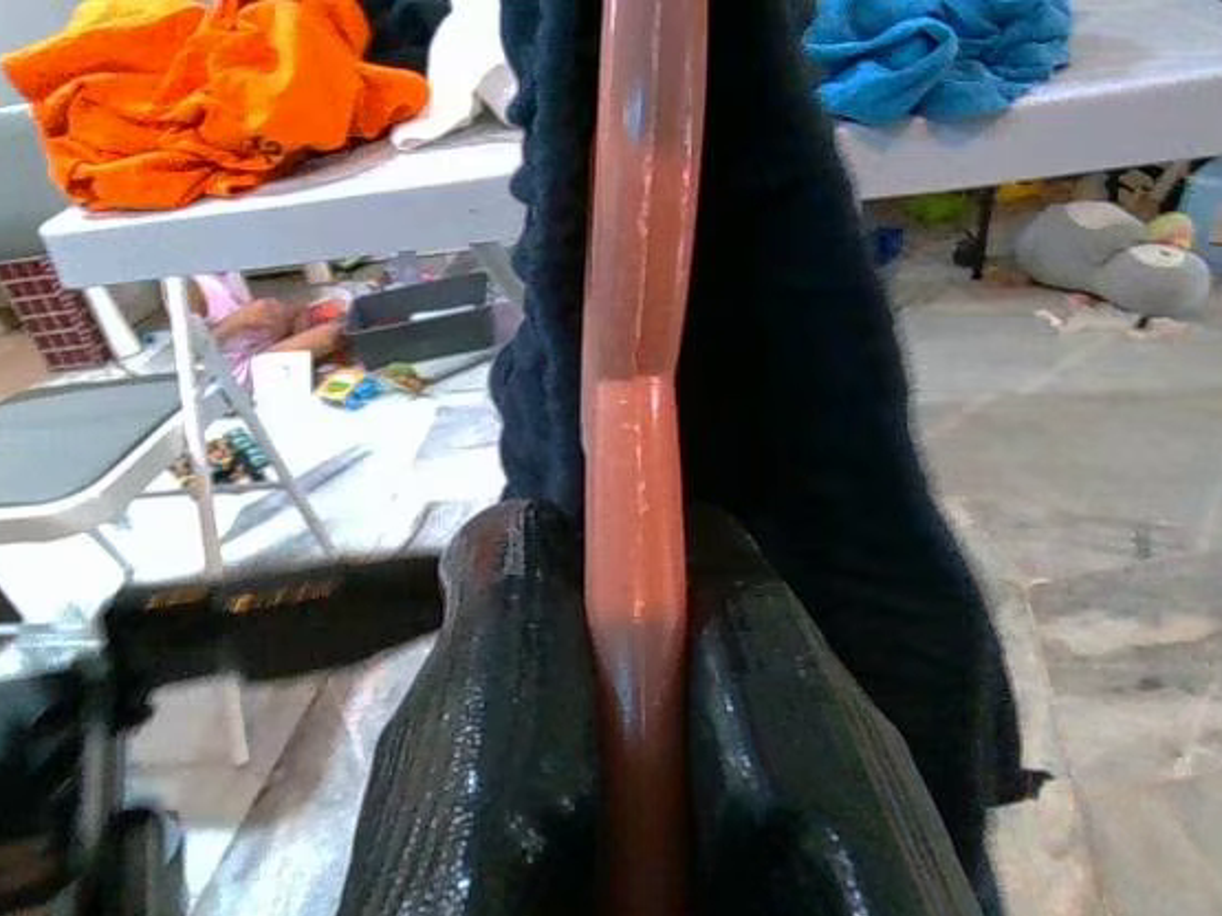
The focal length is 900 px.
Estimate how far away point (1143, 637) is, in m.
1.05
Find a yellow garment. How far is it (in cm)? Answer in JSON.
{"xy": [170, 104], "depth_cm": 63.6}
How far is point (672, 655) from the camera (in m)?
0.07
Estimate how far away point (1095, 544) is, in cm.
117.1
